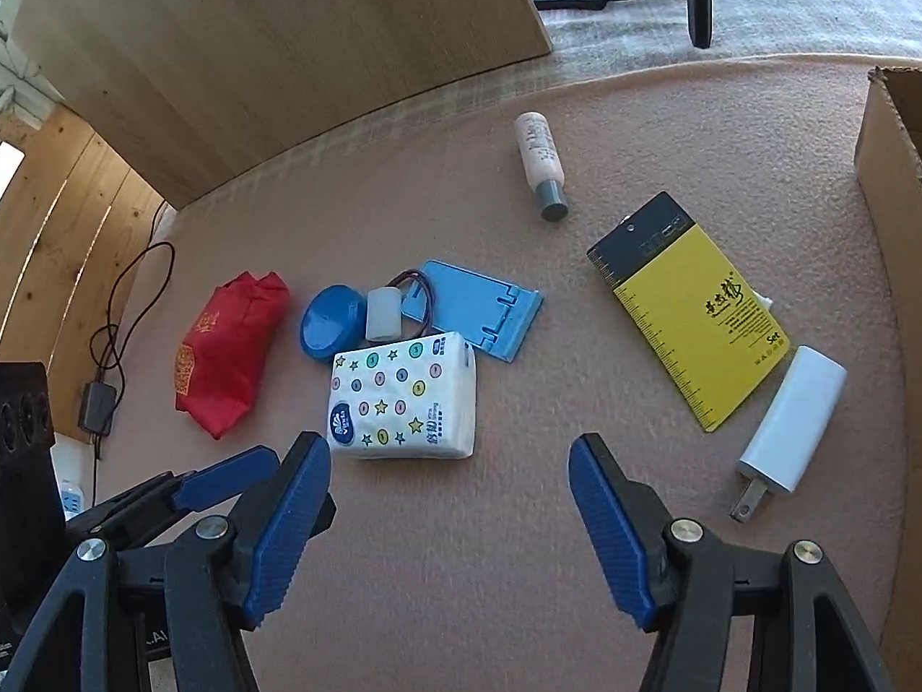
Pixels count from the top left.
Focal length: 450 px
Question: Please say whether the star-patterned tissue pack is too wide for gripper fingers that open to 14 centimeters. Write 1 for yes and 0 for no.
Answer: 0

Question: On screen, is the yellow card positioned down or up compared with the white charger?
Answer: up

Question: Using the yellow card as the baseline, is the red pouch farther from the camera or closer to it?
Answer: farther

Question: When the yellow card is moved to the blue stand at (482, 315), does it go right or left in the photo?
Answer: left

Question: Tell me whether the blue round lid is left or right of the small tube in the image.
Answer: left

Question: When the small tube is moved over to the white charger, does it end up farther from the camera or closer to it?
Answer: closer

Question: In comparison with the red pouch, is the white charger positioned left or right in the photo?
Answer: right

